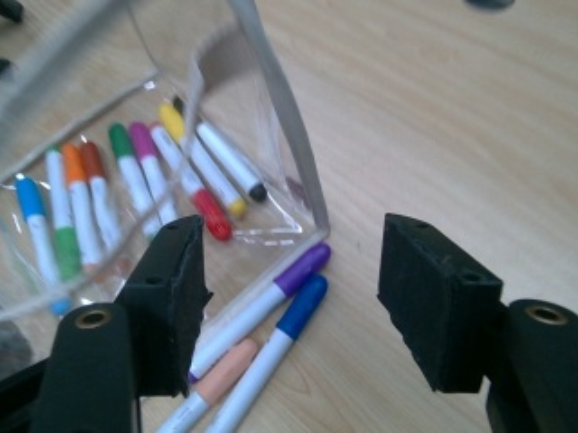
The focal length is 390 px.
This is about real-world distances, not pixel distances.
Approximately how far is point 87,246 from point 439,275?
0.282 meters

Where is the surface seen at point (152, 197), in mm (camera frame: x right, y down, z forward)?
(-111, -15, 310)

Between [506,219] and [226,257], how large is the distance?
0.209m

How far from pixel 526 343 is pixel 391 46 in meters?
0.372

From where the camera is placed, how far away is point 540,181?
31.3 cm

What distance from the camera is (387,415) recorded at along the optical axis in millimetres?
249

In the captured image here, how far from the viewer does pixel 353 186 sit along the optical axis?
31.9 cm

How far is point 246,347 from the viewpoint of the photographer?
0.255 metres

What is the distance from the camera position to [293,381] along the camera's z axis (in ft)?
0.850

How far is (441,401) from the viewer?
25.1 cm

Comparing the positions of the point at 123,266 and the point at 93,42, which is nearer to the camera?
the point at 93,42

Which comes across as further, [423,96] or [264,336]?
[423,96]

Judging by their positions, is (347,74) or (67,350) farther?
(347,74)

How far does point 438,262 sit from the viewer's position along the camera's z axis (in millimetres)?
81

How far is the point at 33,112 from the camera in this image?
110 mm

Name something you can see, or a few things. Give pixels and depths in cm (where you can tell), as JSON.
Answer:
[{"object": "pouch", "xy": [280, 127]}, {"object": "purple marker", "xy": [284, 285], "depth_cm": 27.1}]

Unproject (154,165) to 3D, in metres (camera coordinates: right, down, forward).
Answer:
(-0.112, -0.043, 0.319)

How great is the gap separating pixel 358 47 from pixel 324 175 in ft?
0.488
